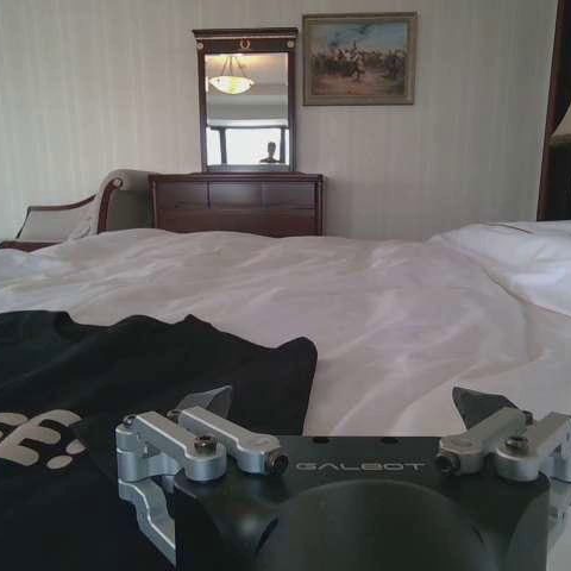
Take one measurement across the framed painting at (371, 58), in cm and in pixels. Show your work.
Actual size ≈ 76.7 cm
Endpoints: (305, 60), (414, 58)
Apparent size = sqrt((414 - 305)^2 + (60 - 58)^2) = 109 px
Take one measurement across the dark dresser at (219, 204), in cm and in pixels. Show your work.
Actual size ≈ 112.6 cm
Endpoints: (152, 204), (321, 204)
Apparent size = 321 - 152 = 169 px
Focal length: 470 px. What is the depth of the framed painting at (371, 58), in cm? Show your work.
Depth = focal length * actual size / apparent size = 470 * 76.7 / 109 = 330.7 cm
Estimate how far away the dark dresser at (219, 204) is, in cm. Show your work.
Depth = focal length * actual size / apparent size = 470 * 112.6 / 169 = 313.1 cm
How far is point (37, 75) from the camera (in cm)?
341.8
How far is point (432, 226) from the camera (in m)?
3.46
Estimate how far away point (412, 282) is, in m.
0.78
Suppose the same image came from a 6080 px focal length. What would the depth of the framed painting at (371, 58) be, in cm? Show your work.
Depth = focal length * actual size / apparent size = 6080 * 76.7 / 109 = 4278.3 cm
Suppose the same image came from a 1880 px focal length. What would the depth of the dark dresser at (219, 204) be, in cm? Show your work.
Depth = focal length * actual size / apparent size = 1880 * 112.6 / 169 = 1252.6 cm
